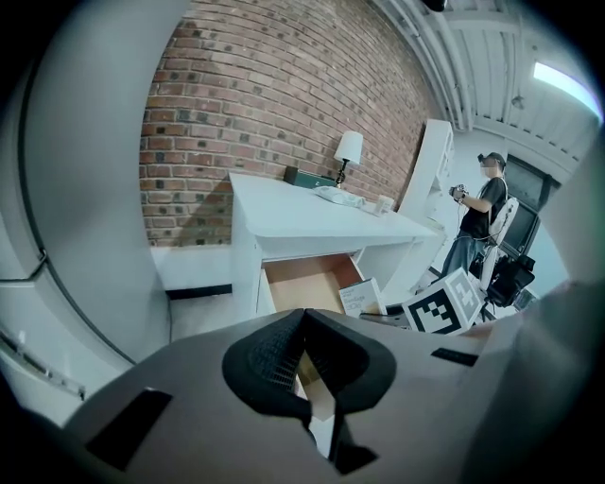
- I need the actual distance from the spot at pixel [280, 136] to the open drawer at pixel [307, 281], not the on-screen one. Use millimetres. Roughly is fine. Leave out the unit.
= 712
